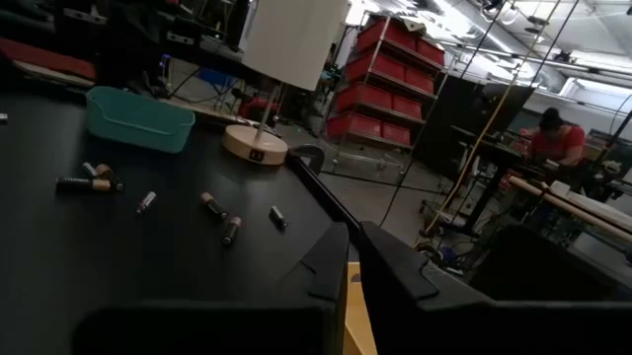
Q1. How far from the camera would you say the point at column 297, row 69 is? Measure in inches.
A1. approximately 23.2 inches

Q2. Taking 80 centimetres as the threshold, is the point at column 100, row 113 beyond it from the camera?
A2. no

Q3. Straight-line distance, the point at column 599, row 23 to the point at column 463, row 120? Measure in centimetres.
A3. approximately 239.1 centimetres

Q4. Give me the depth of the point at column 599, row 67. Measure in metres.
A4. approximately 4.368 metres

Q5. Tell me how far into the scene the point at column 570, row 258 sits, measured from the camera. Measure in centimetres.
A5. approximately 183.2 centimetres

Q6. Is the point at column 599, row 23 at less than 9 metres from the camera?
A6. yes

